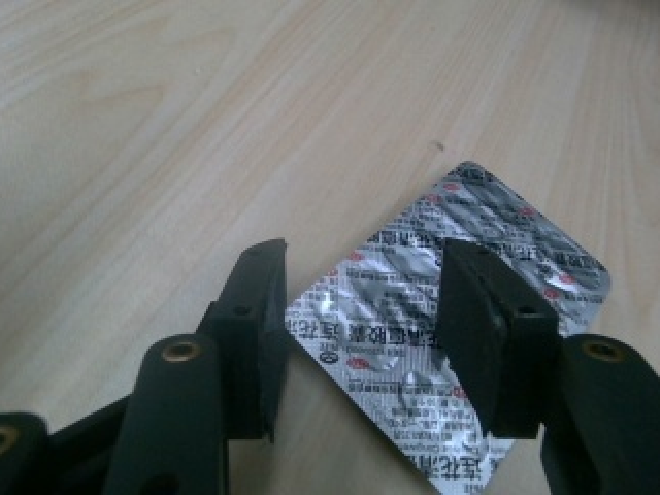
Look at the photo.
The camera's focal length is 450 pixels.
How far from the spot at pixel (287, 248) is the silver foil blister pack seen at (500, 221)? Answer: 0.060 m
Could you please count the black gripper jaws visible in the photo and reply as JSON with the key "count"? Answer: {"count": 2}
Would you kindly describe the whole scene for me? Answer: A foil blister pack with printed Chinese text and small red marks lies on a pale surface with a wood-grain pattern. Two black gripper jaws reach in from the bottom of the view, and the right one covers part of the pack.
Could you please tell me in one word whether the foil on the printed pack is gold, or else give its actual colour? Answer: Silver
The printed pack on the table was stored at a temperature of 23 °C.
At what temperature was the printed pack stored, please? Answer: The printed pack was stored at 23 °C.
